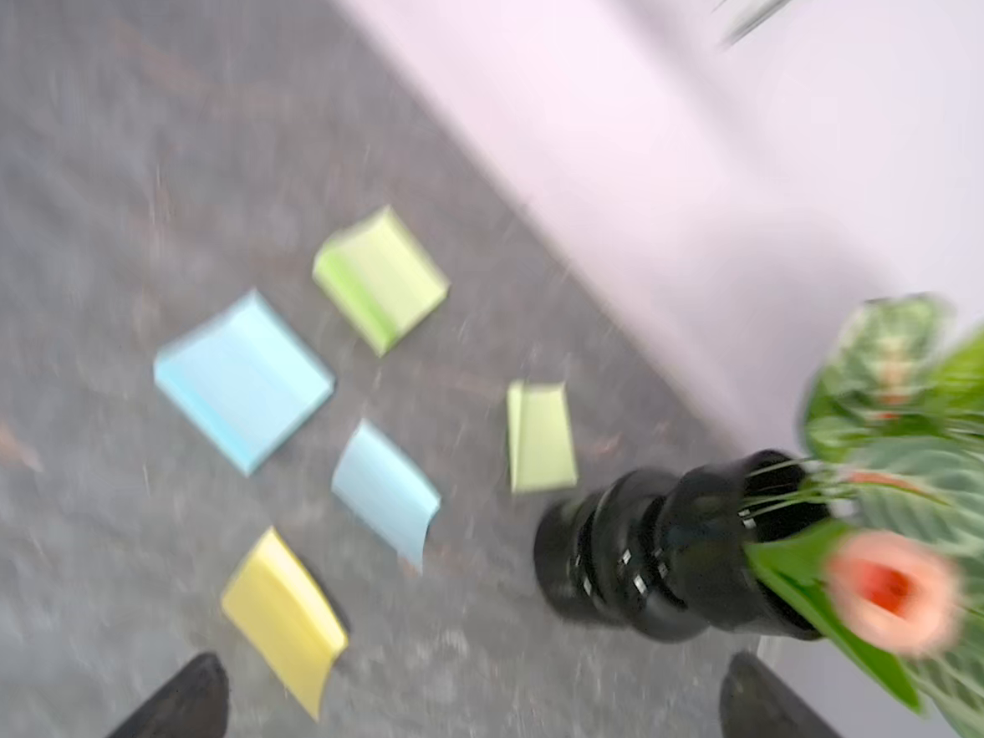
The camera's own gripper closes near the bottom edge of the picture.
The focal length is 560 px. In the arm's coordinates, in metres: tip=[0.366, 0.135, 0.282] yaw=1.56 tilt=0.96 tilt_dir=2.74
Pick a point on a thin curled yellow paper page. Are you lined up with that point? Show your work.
Thin curled yellow paper page: at (282, 617)
Going straight down, the gripper lands at: (234, 641)
Gap right in the picture ≈ 0.025 m
Gap up in the picture ≈ 0.012 m
Picture right, in the arm's axes = (cos(yaw), sin(yaw)) = (cos(1.56), sin(1.56)) = (0.011, 1.000)
Picture up, in the arm's axes = (-sin(yaw), cos(yaw)) = (-1.000, 0.011)
Move = gap right × picture right + gap up × picture up = 0.025 × (0.011, 1.000) + 0.012 × (-1.000, 0.011) = (-0.012, 0.025) m
Target = tip + move = (0.366, 0.135) + (-0.012, 0.025) = (0.354, 0.160) m
Length of the move = √((-0.012)² + 0.025²) = 0.028 m
Lined up (within 0.02 m)? 0.028 ≥ 0.02, so no
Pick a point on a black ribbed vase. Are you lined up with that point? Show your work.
Black ribbed vase: at (651, 551)
Going straight down, the gripper lands at: (234, 641)
Gap right in the picture ≈ 0.218 m
Gap up in the picture ≈ 0.050 m
Picture right, in the arm's axes = (cos(yaw), sin(yaw)) = (cos(1.56), sin(1.56)) = (0.011, 1.000)
Picture up, in the arm's axes = (-sin(yaw), cos(yaw)) = (-1.000, 0.011)
Move = gap right × picture right + gap up × picture up = 0.218 × (0.011, 1.000) + 0.050 × (-1.000, 0.011) = (-0.048, 0.219) m
Target = tip + move = (0.366, 0.135) + (-0.048, 0.219) = (0.318, 0.354) m
Length of the move = √((-0.048)² + 0.219²) = 0.224 m
Lined up (within 0.02 m)? 0.224 ≥ 0.02, so no
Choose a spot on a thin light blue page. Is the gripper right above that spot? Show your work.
Thin light blue page: at (386, 491)
Going straight down, the gripper lands at: (234, 641)
Gap right in the picture ≈ 0.085 m
Gap up in the picture ≈ 0.089 m
Picture right, in the arm's axes = (cos(yaw), sin(yaw)) = (cos(1.56), sin(1.56)) = (0.011, 1.000)
Picture up, in the arm's axes = (-sin(yaw), cos(yaw)) = (-1.000, 0.011)
Move = gap right × picture right + gap up × picture up = 0.085 × (0.011, 1.000) + 0.089 × (-1.000, 0.011) = (-0.088, 0.086) m
Target = tip + move = (0.366, 0.135) + (-0.088, 0.086) = (0.278, 0.221) m
Length of the move = √((-0.088)² + 0.086²) = 0.123 m
Lined up (within 0.02 m)? 0.123 ≥ 0.02, so no
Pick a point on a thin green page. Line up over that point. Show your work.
Thin green page: at (539, 439)
Going straight down, the gripper lands at: (234, 641)
Gap right in the picture ≈ 0.217 m
Gap up in the picture ≈ 0.143 m
Picture right, in the arm's axes = (cos(yaw), sin(yaw)) = (cos(1.56), sin(1.56)) = (0.011, 1.000)
Picture up, in the arm's axes = (-sin(yaw), cos(yaw)) = (-1.000, 0.011)
Move = gap right × picture right + gap up × picture up = 0.217 × (0.011, 1.000) + 0.143 × (-1.000, 0.011) = (-0.141, 0.219) m
Target = tip + move = (0.366, 0.135) + (-0.141, 0.219) = (0.225, 0.354) m
Length of the move = √((-0.141)² + 0.219²) = 0.260 m
Lined up to begin with (within 0.02 m)? 0.260 ≥ 0.02, so no
